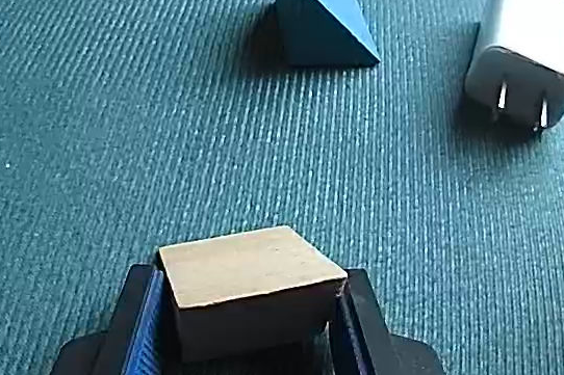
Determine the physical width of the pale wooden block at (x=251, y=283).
Looks like 0.033 m.

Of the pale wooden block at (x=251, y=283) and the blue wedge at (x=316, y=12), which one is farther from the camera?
The blue wedge.

